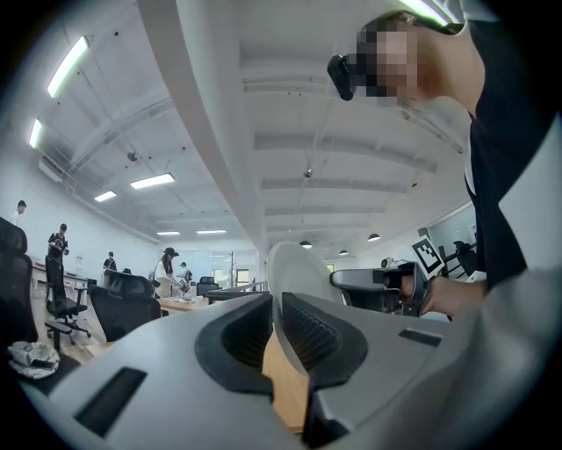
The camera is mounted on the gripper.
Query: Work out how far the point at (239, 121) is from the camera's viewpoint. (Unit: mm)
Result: 1534 mm
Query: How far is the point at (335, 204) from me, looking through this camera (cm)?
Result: 539.7 cm
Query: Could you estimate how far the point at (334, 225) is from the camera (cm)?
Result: 668.3 cm
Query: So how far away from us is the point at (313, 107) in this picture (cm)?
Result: 190.0 cm
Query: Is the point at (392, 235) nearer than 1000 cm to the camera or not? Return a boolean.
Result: True
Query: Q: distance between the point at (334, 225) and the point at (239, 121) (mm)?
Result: 6315 mm
